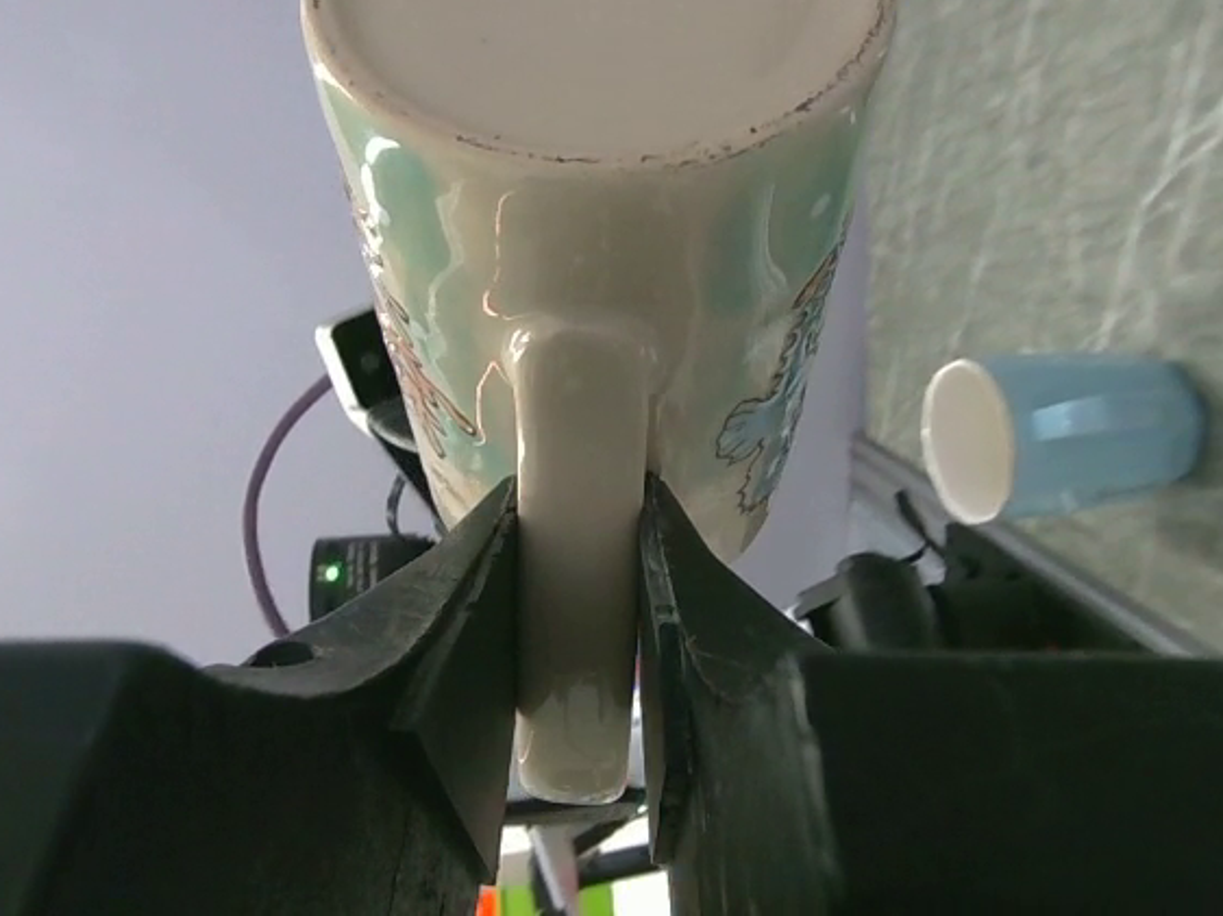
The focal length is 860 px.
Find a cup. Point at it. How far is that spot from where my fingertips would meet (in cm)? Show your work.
Where the fingertips would meet: at (582, 495), depth ~ 14.9 cm
Cup: at (1039, 436), depth ~ 38.7 cm
Forward = object depth - fingertip depth = 38.7 - 14.9 = 23.8 cm
Right of the fingertips ~ 19.9 cm
Down from the fingertips ~ 0.3 cm
Straight-line distance = sqrt(forward**2 + right**2 + down**2) = sqrt(23.8**2 + 19.9**2 + 0.3**2) = 31.0 cm
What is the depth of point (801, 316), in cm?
14.1
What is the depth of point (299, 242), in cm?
72.8
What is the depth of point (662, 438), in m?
0.144
